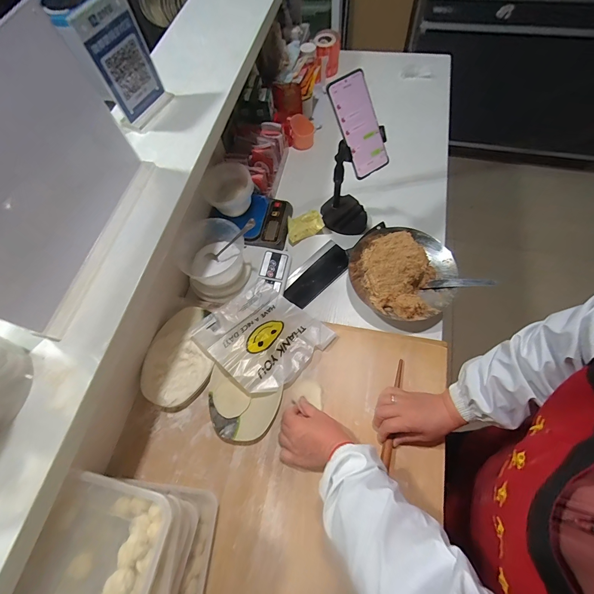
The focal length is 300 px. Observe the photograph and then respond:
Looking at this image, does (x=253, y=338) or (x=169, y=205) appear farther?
(x=253, y=338)

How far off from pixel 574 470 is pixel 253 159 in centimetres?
79.6

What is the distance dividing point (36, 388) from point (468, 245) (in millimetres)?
2108

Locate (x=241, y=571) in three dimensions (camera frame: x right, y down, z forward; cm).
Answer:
(-8.7, 43.0, 47.7)

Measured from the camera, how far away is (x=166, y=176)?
0.486 m

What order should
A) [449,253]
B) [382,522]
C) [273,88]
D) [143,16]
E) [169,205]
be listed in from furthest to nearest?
[143,16]
[273,88]
[449,253]
[169,205]
[382,522]

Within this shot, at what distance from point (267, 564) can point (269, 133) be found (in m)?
0.931

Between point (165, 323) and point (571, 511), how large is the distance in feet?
2.167

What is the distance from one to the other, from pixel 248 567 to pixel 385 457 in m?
0.277

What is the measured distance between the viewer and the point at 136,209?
17.99 inches

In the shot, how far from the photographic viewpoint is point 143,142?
1.682 ft

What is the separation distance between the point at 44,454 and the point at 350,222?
704 mm

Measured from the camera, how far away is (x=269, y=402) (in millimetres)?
572

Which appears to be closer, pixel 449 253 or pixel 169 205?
pixel 169 205

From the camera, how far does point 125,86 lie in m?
0.494

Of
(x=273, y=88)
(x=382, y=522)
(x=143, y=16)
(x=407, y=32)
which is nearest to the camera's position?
(x=382, y=522)

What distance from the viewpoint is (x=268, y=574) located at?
1.556 feet

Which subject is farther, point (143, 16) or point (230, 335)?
point (143, 16)

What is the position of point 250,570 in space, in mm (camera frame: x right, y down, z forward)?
(-73, 430, 478)

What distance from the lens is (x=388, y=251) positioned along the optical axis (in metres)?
0.625

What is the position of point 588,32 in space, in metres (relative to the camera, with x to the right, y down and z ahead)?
(1.199, -1.086, 1.250)

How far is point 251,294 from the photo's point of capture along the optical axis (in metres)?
0.682

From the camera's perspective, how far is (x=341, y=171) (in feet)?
2.142
